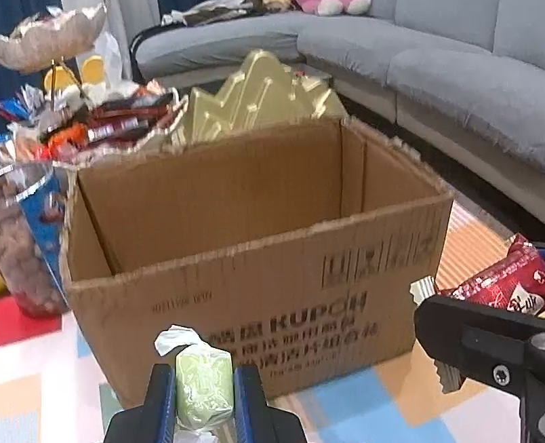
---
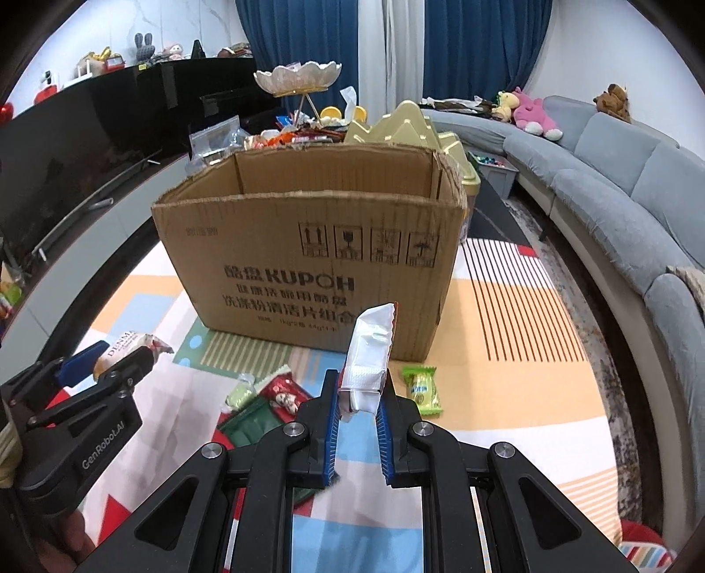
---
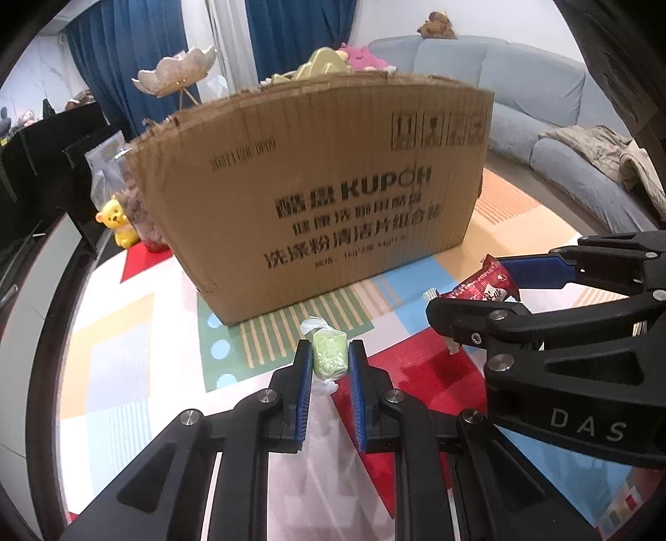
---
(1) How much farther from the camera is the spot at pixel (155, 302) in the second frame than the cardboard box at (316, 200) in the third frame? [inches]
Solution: 7
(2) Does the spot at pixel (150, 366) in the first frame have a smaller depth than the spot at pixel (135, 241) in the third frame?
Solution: Yes.
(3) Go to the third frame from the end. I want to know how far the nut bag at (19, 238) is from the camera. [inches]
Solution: 13
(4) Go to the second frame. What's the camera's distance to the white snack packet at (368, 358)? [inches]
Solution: 4
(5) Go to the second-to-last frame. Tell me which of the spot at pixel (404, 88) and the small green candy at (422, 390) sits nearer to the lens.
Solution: small green candy at (422, 390)
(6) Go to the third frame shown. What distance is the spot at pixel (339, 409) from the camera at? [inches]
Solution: 6
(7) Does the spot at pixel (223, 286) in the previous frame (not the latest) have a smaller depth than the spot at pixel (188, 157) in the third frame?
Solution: No.
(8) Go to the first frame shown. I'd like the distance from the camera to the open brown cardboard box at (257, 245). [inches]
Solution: 8
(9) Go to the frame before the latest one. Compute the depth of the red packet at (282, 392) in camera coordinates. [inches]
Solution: 8
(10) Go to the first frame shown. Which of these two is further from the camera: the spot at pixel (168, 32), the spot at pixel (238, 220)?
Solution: spot at pixel (168, 32)
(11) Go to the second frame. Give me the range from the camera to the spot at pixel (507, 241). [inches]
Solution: 15
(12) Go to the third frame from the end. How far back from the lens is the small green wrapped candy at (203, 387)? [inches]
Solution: 4
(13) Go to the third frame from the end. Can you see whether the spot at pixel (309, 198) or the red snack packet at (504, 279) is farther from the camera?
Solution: spot at pixel (309, 198)
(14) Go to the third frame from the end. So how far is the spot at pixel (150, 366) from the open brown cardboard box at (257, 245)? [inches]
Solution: 4
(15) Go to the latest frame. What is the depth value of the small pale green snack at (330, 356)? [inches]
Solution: 5
